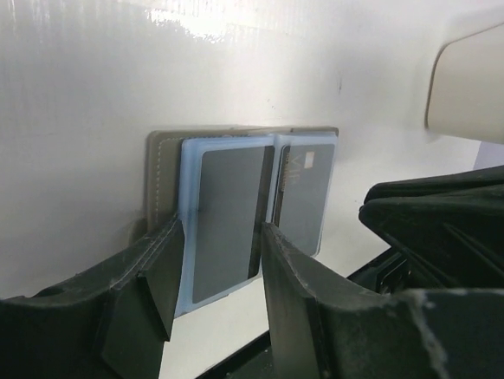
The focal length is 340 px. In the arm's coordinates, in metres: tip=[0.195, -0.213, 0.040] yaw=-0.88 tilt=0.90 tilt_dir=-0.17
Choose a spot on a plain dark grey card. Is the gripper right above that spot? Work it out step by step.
Plain dark grey card: pixel (231, 172)
Spot straight below the gripper: (192, 211)
Gap right in the picture ≈ 0.026 m
Gap up in the picture ≈ 0.015 m
Picture right, in the arm's axes = (cos(yaw), sin(yaw)) = (cos(-0.88), sin(-0.88)) = (0.637, -0.771)
Picture up, in the arm's axes = (-sin(yaw), cos(yaw)) = (0.771, 0.637)
Move = gap right × picture right + gap up × picture up = 0.026 × (0.637, -0.771) + 0.015 × (0.771, 0.637) = (0.028, -0.010) m
New position = tip + move = (0.195, -0.213) + (0.028, -0.010) = (0.223, -0.223) m
Distance to move = √(0.028² + (-0.010)²) = 0.030 m
Lined up (within 0.02 m)? 0.030 ≥ 0.02, so no
